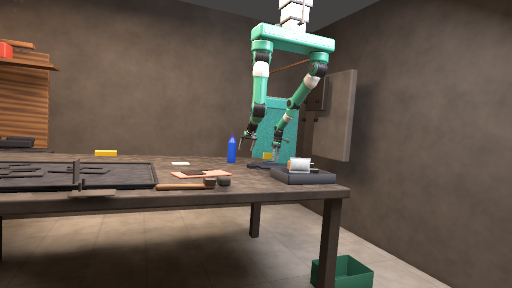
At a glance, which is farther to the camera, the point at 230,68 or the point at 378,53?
the point at 230,68

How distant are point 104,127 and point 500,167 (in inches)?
135.93

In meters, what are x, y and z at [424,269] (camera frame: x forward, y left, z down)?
(2.251, -1.379, 1.027)

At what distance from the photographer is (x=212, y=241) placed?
100.38 inches

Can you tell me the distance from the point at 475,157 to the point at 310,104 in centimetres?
153.0

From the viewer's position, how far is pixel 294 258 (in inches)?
91.91

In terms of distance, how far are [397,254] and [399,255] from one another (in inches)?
0.82

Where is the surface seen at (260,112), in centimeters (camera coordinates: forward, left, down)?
(154.9, -2.5, -17.7)

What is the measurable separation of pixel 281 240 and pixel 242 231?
0.419 m

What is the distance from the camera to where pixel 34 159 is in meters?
1.779

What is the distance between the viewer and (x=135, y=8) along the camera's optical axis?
9.741 feet

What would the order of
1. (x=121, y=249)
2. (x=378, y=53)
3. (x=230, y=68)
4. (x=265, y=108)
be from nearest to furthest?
1. (x=265, y=108)
2. (x=121, y=249)
3. (x=378, y=53)
4. (x=230, y=68)

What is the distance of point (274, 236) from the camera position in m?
2.768

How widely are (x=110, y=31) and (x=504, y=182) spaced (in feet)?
11.921

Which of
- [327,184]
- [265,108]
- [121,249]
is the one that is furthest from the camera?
[121,249]

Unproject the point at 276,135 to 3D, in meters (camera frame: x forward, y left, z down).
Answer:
(2.093, -0.156, -0.065)

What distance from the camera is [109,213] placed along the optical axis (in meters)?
3.056

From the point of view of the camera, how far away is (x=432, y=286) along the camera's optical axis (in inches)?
80.81

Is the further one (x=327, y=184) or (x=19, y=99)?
(x=19, y=99)

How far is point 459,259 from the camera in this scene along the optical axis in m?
2.013

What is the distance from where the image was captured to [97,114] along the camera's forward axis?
2922mm

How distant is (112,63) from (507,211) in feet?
11.794
